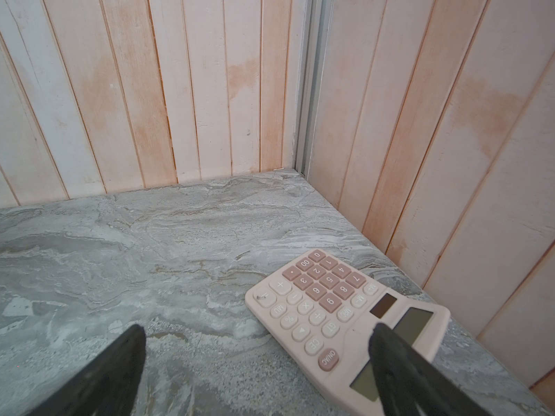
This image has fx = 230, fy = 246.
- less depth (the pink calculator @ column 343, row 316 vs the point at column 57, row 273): the pink calculator @ column 343, row 316
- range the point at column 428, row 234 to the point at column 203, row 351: 29.0 cm
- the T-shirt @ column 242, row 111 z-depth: no T-shirt visible
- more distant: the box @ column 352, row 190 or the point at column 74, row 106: box not visible
